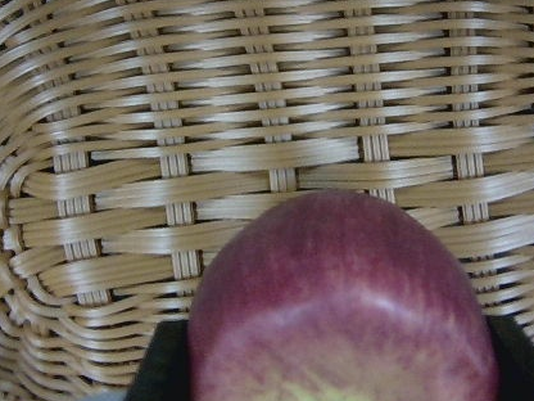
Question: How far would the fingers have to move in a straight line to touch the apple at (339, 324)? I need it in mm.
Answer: About 47 mm from the apple at (339, 324).

